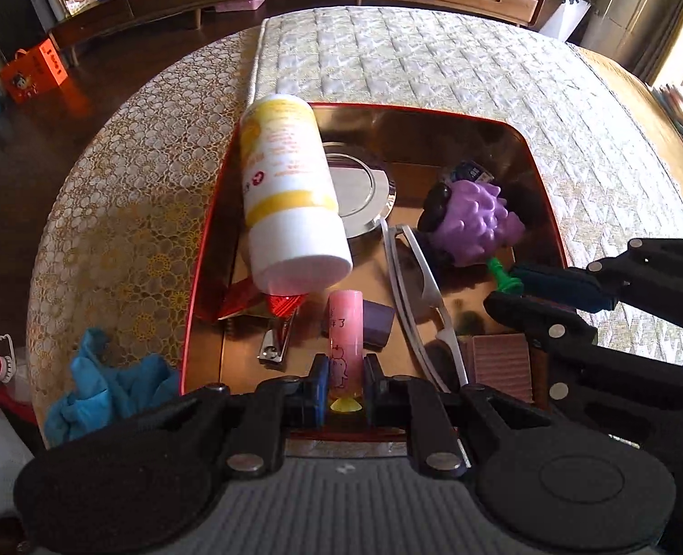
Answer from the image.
**Question:** how far is it the crumpled blue cloth near x=109, y=383 to the round silver metal lid near x=362, y=193
Measure in cm. Use a full sentence.
**Answer:** Measured point to point, the crumpled blue cloth near x=109, y=383 and the round silver metal lid near x=362, y=193 are 18.7 cm apart.

**Question:** I'd like to know the distance between the pink translucent plastic tube near x=345, y=337 and the small purple block near x=378, y=324. Measure in cm. Use a full sentence.
**Answer:** The distance of the pink translucent plastic tube near x=345, y=337 from the small purple block near x=378, y=324 is about 3.3 cm.

**Question:** Could you check which is nearer to the camera, point x=126, y=255 or the quilted pale mat near x=439, y=57? Use a full sentence.
**Answer:** Measured from the camera, the closer of point x=126, y=255 and the quilted pale mat near x=439, y=57 is point x=126, y=255.

**Question:** Distance of the small purple block near x=378, y=324 from the lens, in cm? Use a full sentence.
**Answer:** The distance from the camera to the small purple block near x=378, y=324 is 17.7 cm.

**Question:** Not the pixel distance, the real one: how far is the silver nail clipper near x=276, y=342 from the quilted pale mat near x=439, y=57, in cm? Use a full sentence.
**Answer:** The distance from the silver nail clipper near x=276, y=342 to the quilted pale mat near x=439, y=57 is 35.7 cm.

**Question:** Give the depth of the silver nail clipper near x=276, y=342 relative to the camera. Measure in cm. Use a full sentence.
**Answer:** In camera coordinates, the silver nail clipper near x=276, y=342 has a depth of 17.4 cm.

**Question:** Between point x=424, y=445 and the round silver metal lid near x=362, y=193, what's closest to the camera? Use a full sentence.
**Answer:** Measured from the camera, the closer of point x=424, y=445 and the round silver metal lid near x=362, y=193 is point x=424, y=445.

